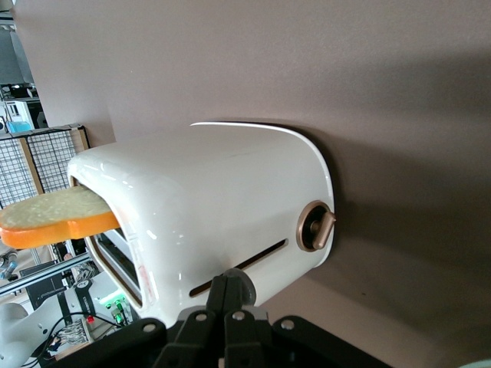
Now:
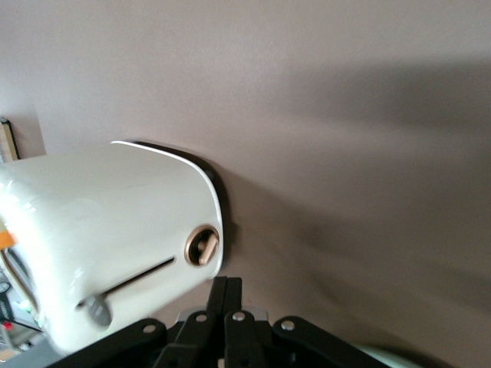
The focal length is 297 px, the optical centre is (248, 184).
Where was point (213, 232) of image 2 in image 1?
[326, 210]
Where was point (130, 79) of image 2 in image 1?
[209, 53]
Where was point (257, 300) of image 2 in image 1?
[373, 293]
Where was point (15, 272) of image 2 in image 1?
[107, 261]
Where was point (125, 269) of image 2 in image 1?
[238, 251]
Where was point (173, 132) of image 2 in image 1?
[261, 103]
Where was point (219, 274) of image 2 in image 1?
[321, 264]
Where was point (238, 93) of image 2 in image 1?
[354, 35]
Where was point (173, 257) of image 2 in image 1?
[285, 240]
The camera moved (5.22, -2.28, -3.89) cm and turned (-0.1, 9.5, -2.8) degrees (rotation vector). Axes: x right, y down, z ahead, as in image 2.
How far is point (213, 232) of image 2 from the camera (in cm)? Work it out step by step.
Same point in image 1: (326, 210)
Lens distortion: small
Without the rotation = (326, 210) rotated by (0.1, -9.5, 2.8) degrees = (274, 211)
Shift in x = 274 - 213 = 61 px
Pixels from centre = 274 - 248 = 26 px
Depth = (focal length · move right - pixels from centre · move ahead) / shift = (297 · 5.22 - 26 · (-3.89)) / 61 = (1550.34 - (-101.14)) / 61 = 1651.48 / 61 = 27.1 cm
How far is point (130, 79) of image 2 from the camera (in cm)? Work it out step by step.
Same point in image 1: (209, 53)
Lens distortion: small
Without the rotation = (209, 53) rotated by (0.1, -9.5, 2.8) degrees = (164, 45)
Shift in x = 164 - 130 = 34 px
Pixels from centre = 164 - 248 = -84 px
Depth = (focal length · move right - pixels from centre · move ahead) / shift = (297 · 5.22 - (-84) · (-3.89)) / 34 = (1550.34 - 326.76) / 34 = 1223.58 / 34 = 36.0 cm
